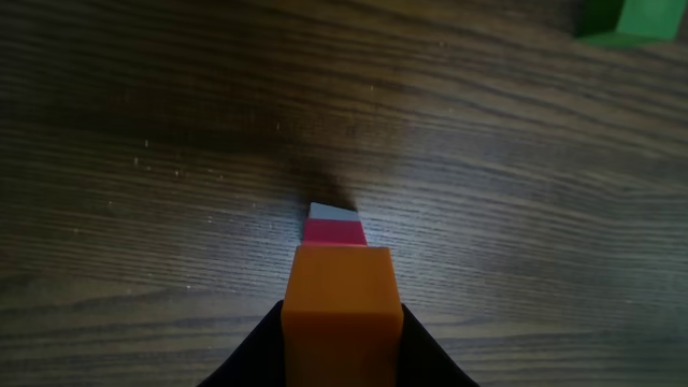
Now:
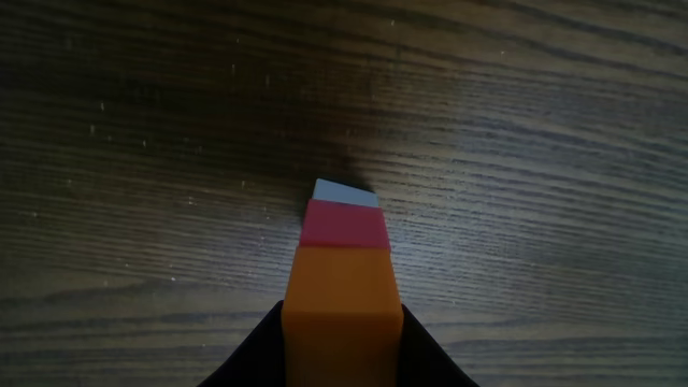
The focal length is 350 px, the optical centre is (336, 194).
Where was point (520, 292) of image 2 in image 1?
[475, 296]
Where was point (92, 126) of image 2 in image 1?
[136, 158]
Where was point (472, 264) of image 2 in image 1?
[436, 272]
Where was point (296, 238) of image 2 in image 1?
[293, 250]
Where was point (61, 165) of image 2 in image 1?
[105, 189]
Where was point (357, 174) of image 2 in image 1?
[344, 198]
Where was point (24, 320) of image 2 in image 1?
[50, 327]
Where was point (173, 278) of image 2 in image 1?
[188, 286]
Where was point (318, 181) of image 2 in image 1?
[312, 204]
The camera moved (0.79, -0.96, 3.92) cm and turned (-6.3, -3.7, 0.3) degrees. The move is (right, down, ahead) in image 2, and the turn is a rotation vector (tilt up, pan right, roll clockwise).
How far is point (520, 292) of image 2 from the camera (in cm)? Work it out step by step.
Match in image 1: (475, 296)
Lens distortion: small
Without the rotation = (475, 296) rotated by (6.3, 3.7, -0.3) degrees = (498, 257)
Disparity in y = 257 - 292 = -35 px
Pixels from centre = 257 - 194 = 63 px
Depth = (focal length * move down - pixels from centre * move ahead) / disparity = (350 * (-0.96) - 63 * 3.92) / (-35) = (-336 - 246.96) / (-35) = -582.96 / (-35) = 16.7 cm
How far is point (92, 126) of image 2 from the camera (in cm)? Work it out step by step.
Match in image 1: (136, 158)
Lens distortion: small
Without the rotation = (136, 158) rotated by (6.3, 3.7, -0.3) degrees = (162, 121)
Disparity in x = 162 - 92 = 70 px
Pixels from centre = 162 - 336 = -174 px
Depth = (focal length * move right - pixels from centre * move ahead) / disparity = (350 * 0.79 - (-174) * 3.92) / 70 = (276.5 - (-682.08)) / 70 = 958.58 / 70 = 13.7 cm
